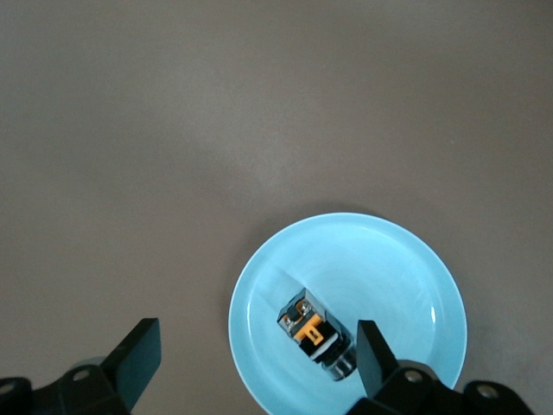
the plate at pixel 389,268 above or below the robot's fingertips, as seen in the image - Above.
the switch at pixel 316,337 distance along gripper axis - 0.08m.
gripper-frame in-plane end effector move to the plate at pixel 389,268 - Right 0.10m; up 0.01m.
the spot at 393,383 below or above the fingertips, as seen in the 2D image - Below.
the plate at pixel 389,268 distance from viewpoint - 0.28m.
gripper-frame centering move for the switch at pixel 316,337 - Right 0.04m; down 0.04m.
